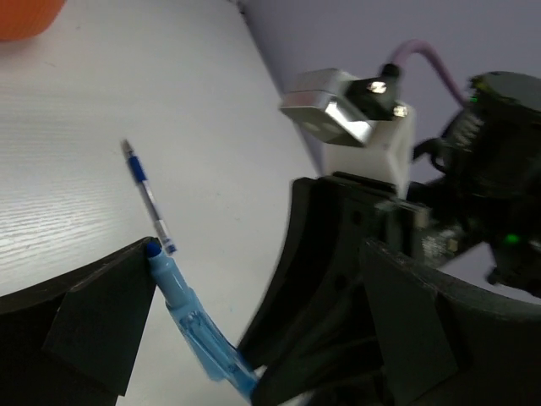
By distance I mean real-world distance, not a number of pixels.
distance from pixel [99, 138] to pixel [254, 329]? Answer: 270 millimetres
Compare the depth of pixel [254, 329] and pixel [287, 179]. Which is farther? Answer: pixel [287, 179]
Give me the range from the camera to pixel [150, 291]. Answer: 136 millimetres
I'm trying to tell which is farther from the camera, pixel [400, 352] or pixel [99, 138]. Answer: pixel [99, 138]
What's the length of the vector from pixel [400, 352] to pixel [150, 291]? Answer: 98 millimetres
